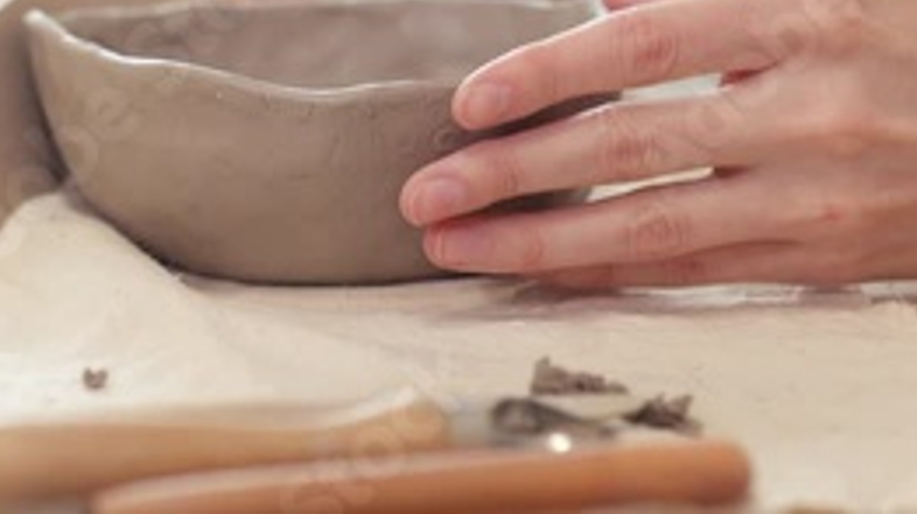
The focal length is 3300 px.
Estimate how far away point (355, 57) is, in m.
0.991
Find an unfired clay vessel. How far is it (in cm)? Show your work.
Position in the image: (271, 120)
Endpoints: (61, 148), (593, 99)
Apparent size = √((593 − 61)² + (148 − 99)²) = 534 px
Real size ≈ 14.3 cm
Distance from the camera = focal length × real size ÷ apparent size = 3300 × 14.3 ÷ 534 = 88.4 cm
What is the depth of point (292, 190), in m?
0.871
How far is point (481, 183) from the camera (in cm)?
86.6
